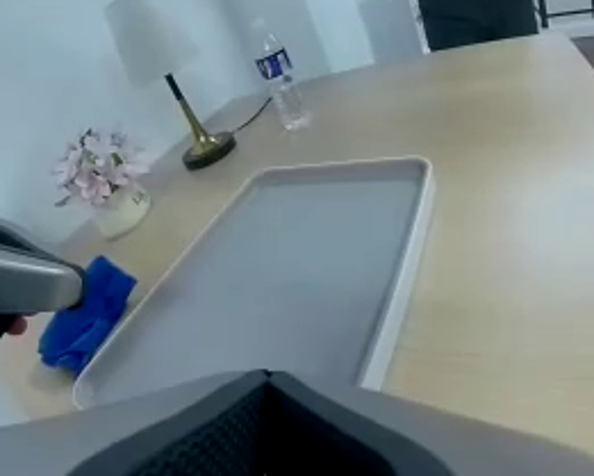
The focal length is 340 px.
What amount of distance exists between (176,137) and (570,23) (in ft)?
12.105

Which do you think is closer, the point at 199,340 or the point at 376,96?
the point at 199,340

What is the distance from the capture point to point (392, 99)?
61.4 cm

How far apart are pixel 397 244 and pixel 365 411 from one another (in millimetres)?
247

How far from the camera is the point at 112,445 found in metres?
0.065

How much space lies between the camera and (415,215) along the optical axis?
31.3cm

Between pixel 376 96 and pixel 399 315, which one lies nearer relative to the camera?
pixel 399 315

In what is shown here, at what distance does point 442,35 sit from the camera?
34.01 inches

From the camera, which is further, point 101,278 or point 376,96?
point 376,96

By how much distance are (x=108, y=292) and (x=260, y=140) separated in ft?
1.474

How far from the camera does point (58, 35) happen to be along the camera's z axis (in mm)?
632

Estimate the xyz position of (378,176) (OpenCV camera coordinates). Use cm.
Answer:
(10.2, -7.5, 41.4)

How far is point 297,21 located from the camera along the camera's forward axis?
1121 mm

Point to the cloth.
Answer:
[83, 310]

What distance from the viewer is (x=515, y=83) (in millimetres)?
488

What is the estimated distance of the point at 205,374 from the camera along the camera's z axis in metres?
0.286

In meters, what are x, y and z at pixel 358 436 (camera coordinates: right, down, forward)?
(0.014, 0.046, 0.074)

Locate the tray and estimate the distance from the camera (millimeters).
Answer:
[262, 263], 373 millimeters

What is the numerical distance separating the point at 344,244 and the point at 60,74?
79.0cm
